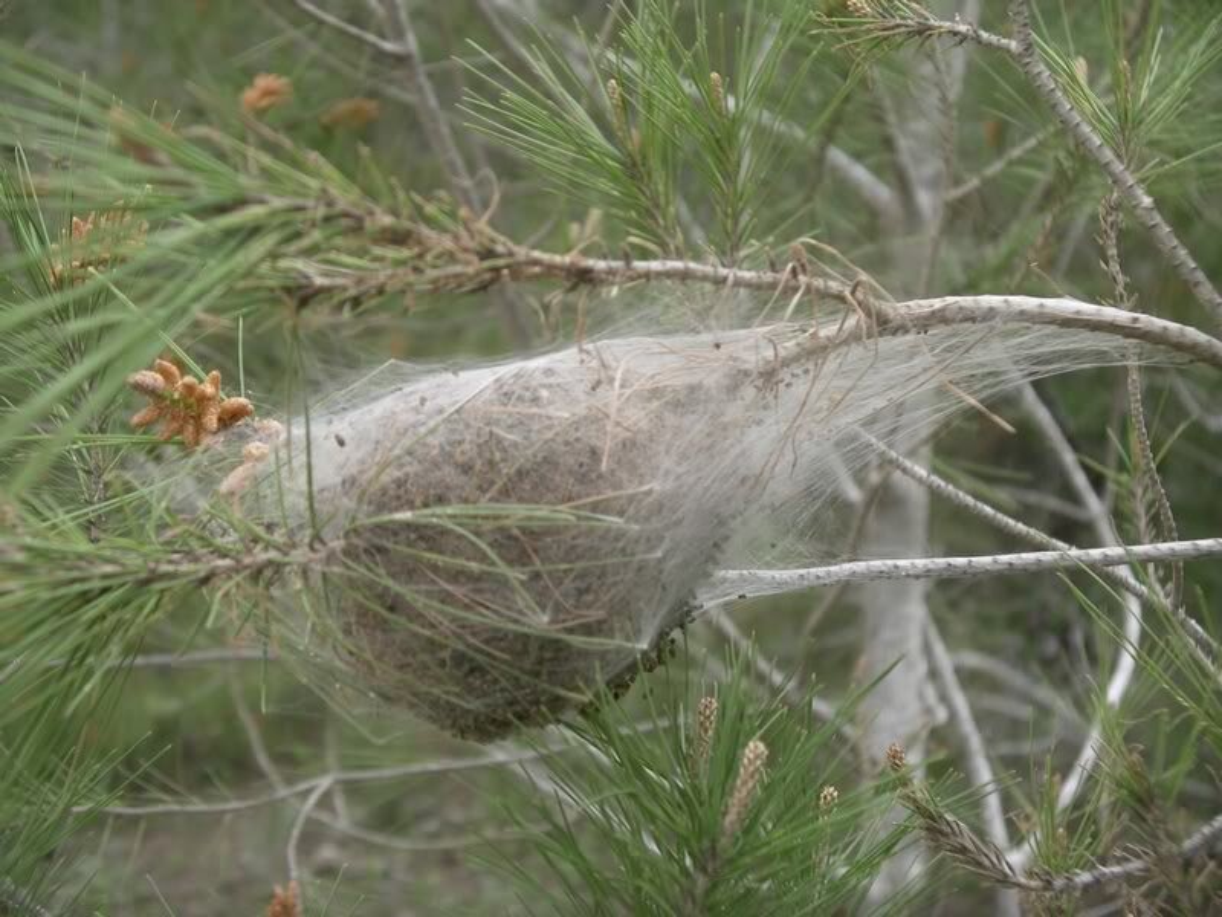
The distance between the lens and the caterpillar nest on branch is 51 centimetres.
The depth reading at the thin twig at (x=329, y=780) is 87 centimetres.
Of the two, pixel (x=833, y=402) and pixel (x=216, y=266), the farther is pixel (x=833, y=402).
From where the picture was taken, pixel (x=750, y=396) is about 53 centimetres away.
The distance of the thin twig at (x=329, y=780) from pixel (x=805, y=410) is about 40 centimetres.
